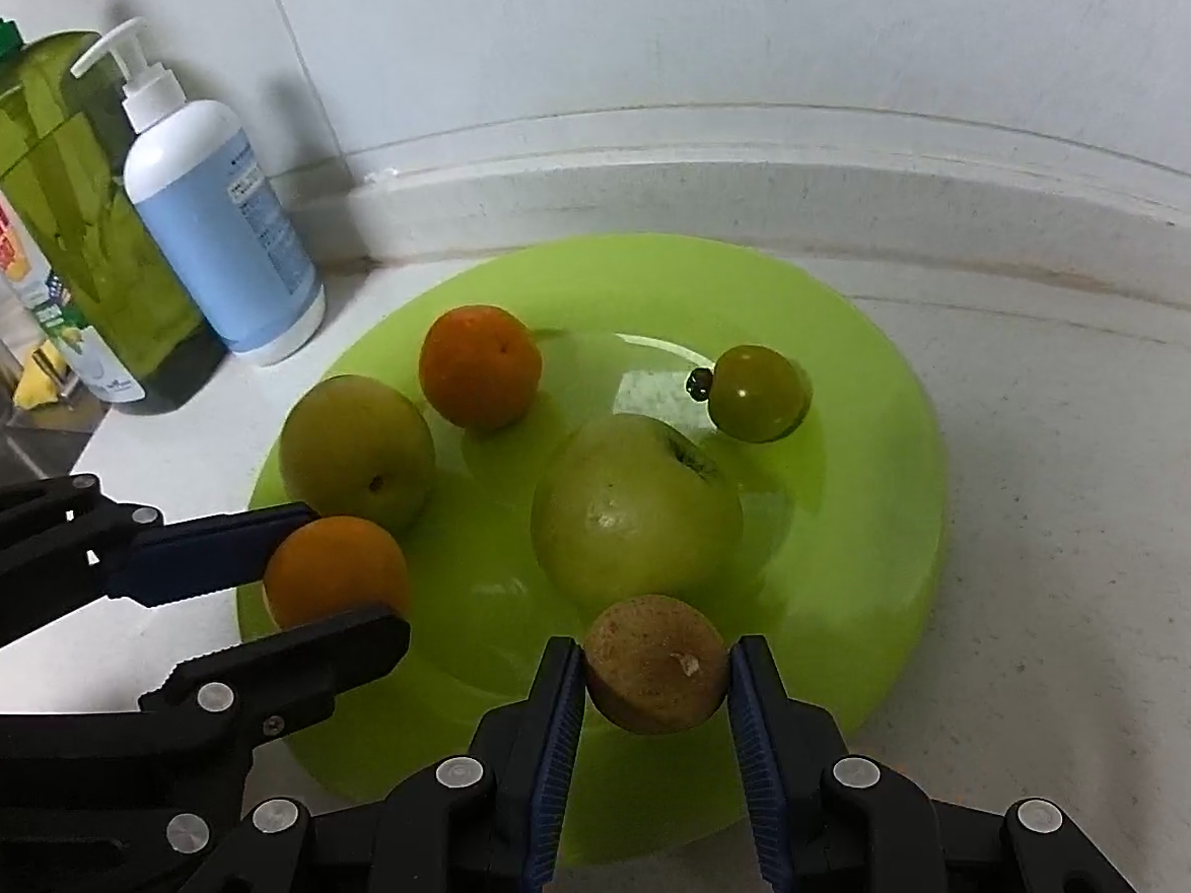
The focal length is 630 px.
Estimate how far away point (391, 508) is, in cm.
17.0
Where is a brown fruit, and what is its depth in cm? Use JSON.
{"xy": [657, 664], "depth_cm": 11.1}
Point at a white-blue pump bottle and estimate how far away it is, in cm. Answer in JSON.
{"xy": [221, 235], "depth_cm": 20.5}
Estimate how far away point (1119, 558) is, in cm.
15.3
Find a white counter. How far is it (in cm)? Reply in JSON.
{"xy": [1154, 601], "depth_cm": 14.3}
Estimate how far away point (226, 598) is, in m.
0.191
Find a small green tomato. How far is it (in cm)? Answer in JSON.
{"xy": [759, 393], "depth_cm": 17.4}
